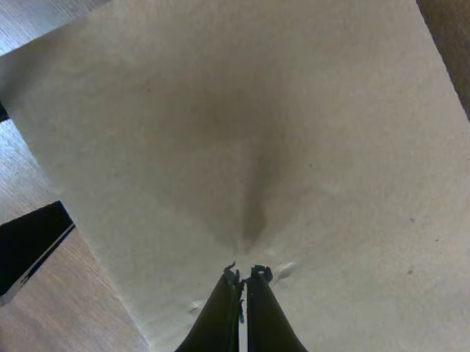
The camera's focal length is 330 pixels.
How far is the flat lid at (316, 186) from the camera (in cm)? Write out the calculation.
Real size ≈ 13.3 cm
Endpoints: (110, 278), (467, 119)
Apparent size = sqrt((467 - 110)^2 + (278 - 119)^2) = 391 px
Depth = focal length * real size / apparent size = 330 * 13.3 / 391 = 11.2 cm
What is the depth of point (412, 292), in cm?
11.9
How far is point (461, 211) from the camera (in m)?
0.119
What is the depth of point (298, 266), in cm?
11.4
